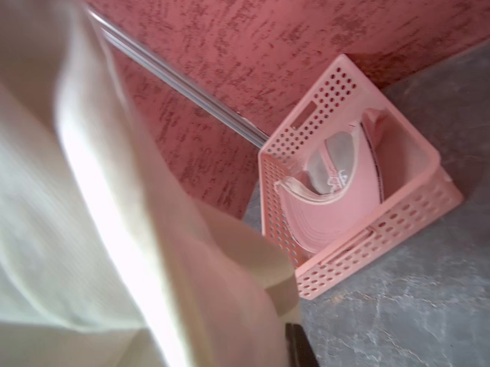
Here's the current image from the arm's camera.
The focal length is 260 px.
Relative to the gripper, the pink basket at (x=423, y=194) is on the right.
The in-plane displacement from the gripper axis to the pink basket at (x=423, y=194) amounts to 15.0 centimeters right and 2.5 centimeters down.
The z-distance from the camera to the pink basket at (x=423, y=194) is 25.3 centimeters.
